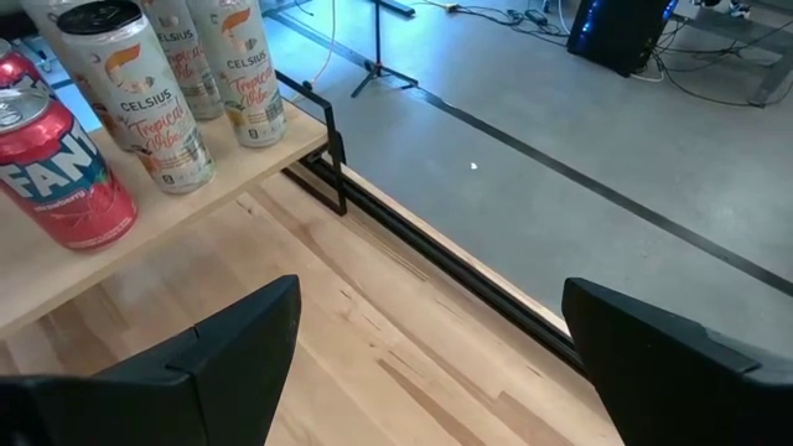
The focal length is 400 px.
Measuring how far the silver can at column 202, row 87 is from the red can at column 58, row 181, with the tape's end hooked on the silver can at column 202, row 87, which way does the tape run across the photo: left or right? left
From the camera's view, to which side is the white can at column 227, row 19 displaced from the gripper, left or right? left
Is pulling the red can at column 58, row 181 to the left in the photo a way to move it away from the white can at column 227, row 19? yes
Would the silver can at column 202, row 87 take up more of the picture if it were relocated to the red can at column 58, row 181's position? yes
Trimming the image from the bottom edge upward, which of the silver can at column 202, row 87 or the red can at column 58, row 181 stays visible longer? the silver can
